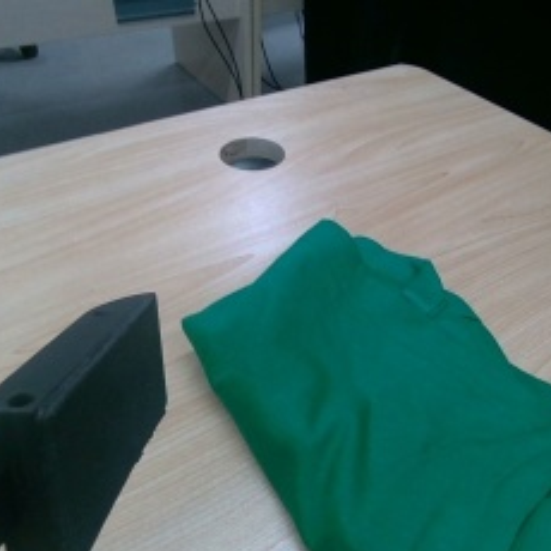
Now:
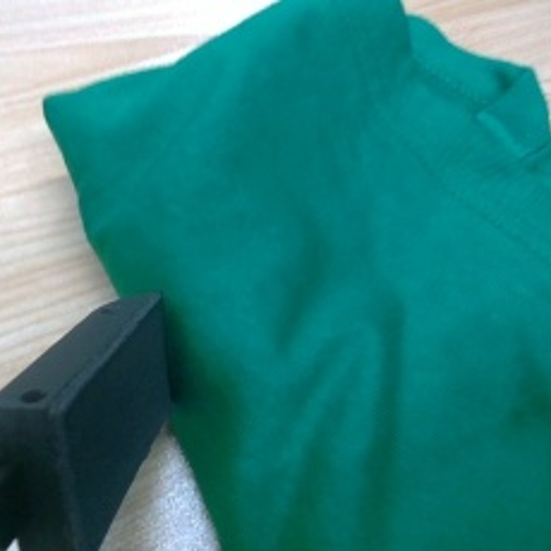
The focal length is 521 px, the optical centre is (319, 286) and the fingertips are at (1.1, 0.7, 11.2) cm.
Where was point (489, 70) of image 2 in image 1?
[408, 263]
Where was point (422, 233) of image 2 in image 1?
[376, 362]
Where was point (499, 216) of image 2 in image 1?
[417, 347]
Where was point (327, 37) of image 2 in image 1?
[315, 265]
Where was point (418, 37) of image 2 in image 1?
[366, 250]
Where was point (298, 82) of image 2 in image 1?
[304, 293]
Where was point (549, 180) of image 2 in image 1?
[444, 322]
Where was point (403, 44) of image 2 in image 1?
[357, 258]
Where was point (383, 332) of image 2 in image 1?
[359, 415]
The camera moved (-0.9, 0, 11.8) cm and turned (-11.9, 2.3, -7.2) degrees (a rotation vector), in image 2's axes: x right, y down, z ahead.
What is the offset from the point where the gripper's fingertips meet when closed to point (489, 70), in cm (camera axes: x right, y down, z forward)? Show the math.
Same point in image 1: (408, 263)
Lens distortion: small
Corrected for the turn = (408, 263) rotated by (11.9, -2.3, 7.2) degrees = (398, 163)
Disparity in y = 163 - 70 = 93 px
Pixels from centre = 163 - 286 = -123 px
Depth = (focal length × move down - pixels from centre × move ahead) / disparity = (521 × 0 - (-123) × 11.8) / 93 = (0 - (-1451.4)) / 93 = 1451.4 / 93 = 15.6 cm
Right of the camera = (x - centre x) × depth / focal length = (489 - 319) × 15.6 / 521 = 5.1 cm
Down from the camera = (y - centre y) × depth / focal length = (70 - 286) × 15.6 / 521 = -6.5 cm
From the fingertips = (right, down, depth) - fingertips = (5.1, -6.5, 15.6) - (1.1, 0.7, 11.2) = (4.0, -7.2, 4.4) cm
Would the fingertips close on that exact spot? no
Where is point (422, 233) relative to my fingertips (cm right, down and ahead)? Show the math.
Same point in image 1: (376, 362)
Lens distortion: small
Corrected for the turn = (376, 362) rotated by (11.9, -2.3, 7.2) degrees = (351, 259)
Disparity in x = 351 - 422 = -71 px
Pixels from centre = 351 - 319 = 32 px
Depth = (focal length × move right - pixels from centre × move ahead) / disparity = (521 × (-0.9) - 32 × 11.8) / (-71) = (-468.9 - 377.6) / (-71) = -846.5 / (-71) = 11.9 cm
Right of the camera = (x - centre x) × depth / focal length = (422 - 319) × 11.9 / 521 = 2.4 cm
Down from the camera = (y - centre y) × depth / focal length = (233 - 286) × 11.9 / 521 = -1.2 cm
From the fingertips = (right, down, depth) - fingertips = (2.4, -1.2, 11.9) - (1.1, 0.7, 11.2) = (1.3, -1.9, 0.7) cm
Would the fingertips close on that exact spot? maybe
